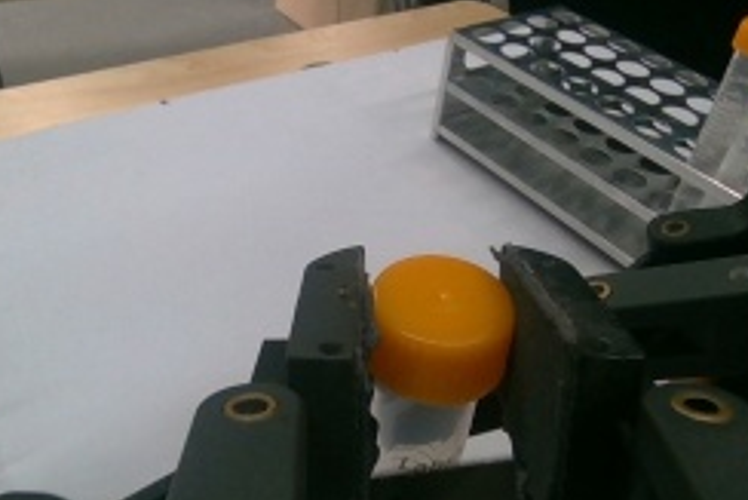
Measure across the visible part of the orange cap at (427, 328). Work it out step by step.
Real size ≈ 1.9 cm
Endpoints: (379, 327), (511, 332)
Size in the image = √((511 − 379)² + (332 − 327)²) = 132 px
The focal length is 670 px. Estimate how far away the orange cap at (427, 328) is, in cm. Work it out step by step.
Distance from the camera = focal length × real size / size in the image = 670 × 1.9 / 132 = 9.6 cm
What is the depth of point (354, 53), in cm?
56.3
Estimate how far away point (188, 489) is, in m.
0.059
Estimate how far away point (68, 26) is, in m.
2.025
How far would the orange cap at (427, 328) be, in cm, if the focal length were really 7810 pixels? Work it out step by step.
Distance from the camera = focal length × real size / size in the image = 7810 × 1.9 / 132 = 112.4 cm
